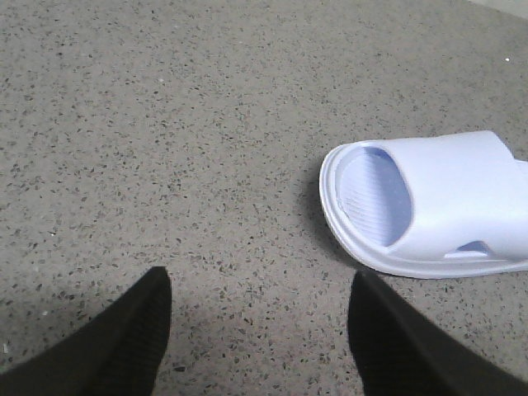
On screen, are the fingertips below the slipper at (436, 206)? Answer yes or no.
Yes

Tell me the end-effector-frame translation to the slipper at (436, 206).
Right by 3.9 in / down by 0.9 in / forward by 4.5 in

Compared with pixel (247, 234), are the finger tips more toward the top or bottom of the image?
Bottom

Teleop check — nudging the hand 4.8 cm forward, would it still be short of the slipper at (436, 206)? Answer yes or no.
Yes

